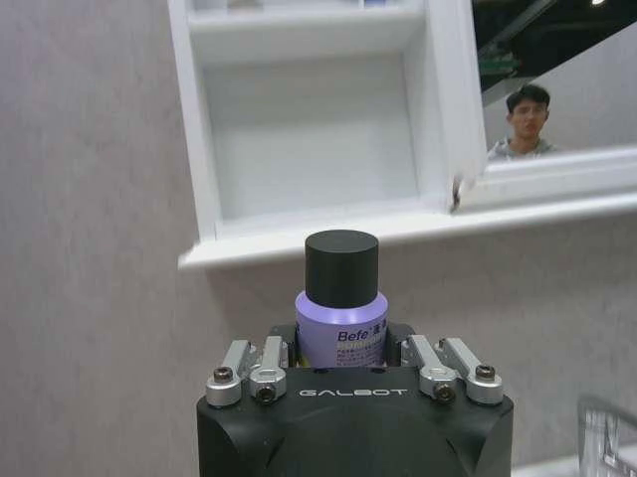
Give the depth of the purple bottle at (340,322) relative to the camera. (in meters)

The camera is 0.174 meters from the purple bottle at (340,322).

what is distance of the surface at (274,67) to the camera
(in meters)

Approximately 0.513 meters.

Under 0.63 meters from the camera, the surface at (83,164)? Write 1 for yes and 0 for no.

1

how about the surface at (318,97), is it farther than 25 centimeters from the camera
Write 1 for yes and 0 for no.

1

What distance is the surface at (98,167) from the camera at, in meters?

I'd estimate 0.497 meters.

